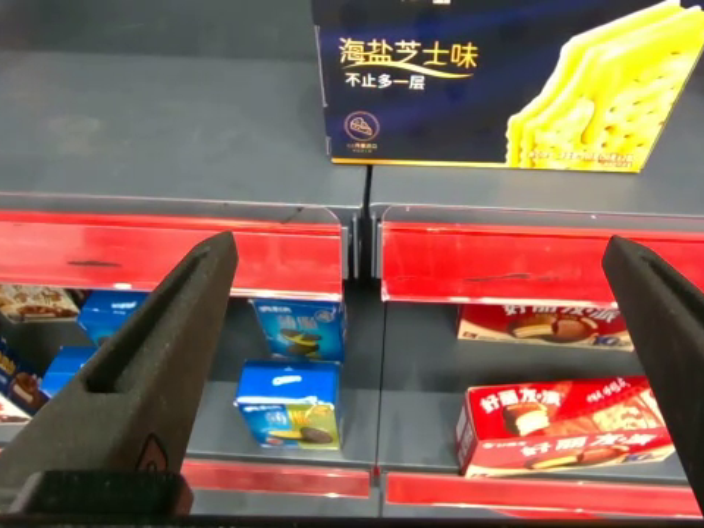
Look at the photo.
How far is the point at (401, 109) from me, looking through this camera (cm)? 22.2 centimetres
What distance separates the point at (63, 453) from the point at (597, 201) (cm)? 23.0 centimetres
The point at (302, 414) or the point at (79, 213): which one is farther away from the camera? the point at (302, 414)
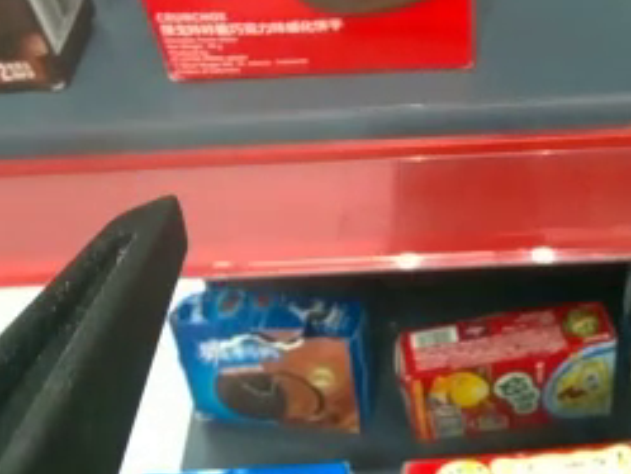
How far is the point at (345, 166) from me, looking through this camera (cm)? 23.5 centimetres
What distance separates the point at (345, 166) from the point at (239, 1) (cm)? 5.4 centimetres
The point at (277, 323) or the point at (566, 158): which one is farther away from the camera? the point at (277, 323)
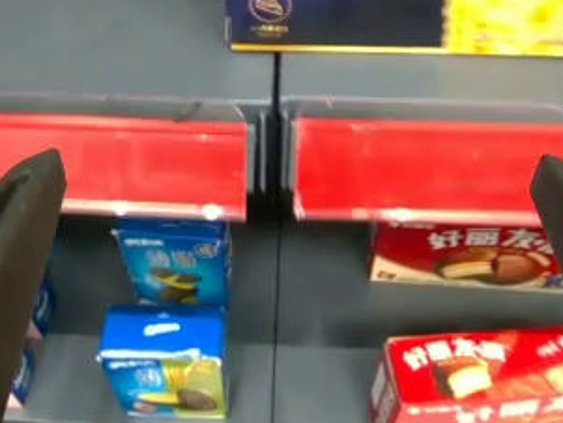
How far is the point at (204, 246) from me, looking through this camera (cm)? 54.4 centimetres
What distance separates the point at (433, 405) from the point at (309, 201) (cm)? 29.8 centimetres
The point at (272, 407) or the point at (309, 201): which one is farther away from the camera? the point at (272, 407)
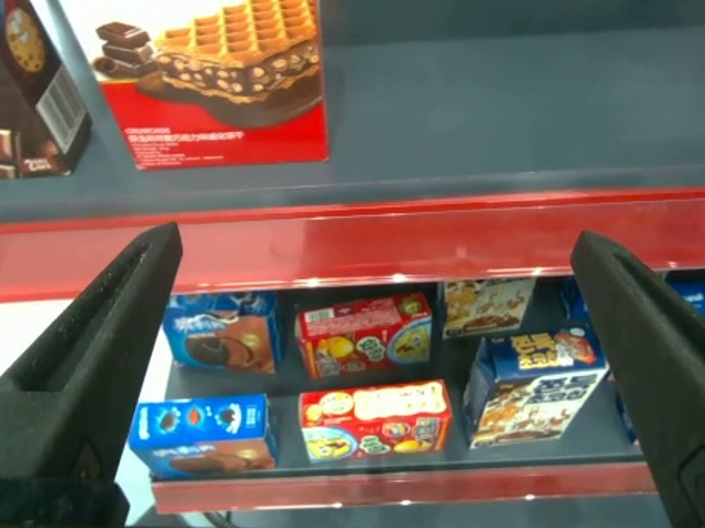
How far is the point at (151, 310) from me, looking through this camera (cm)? 10.7 centimetres
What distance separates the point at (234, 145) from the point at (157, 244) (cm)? 12.8 centimetres
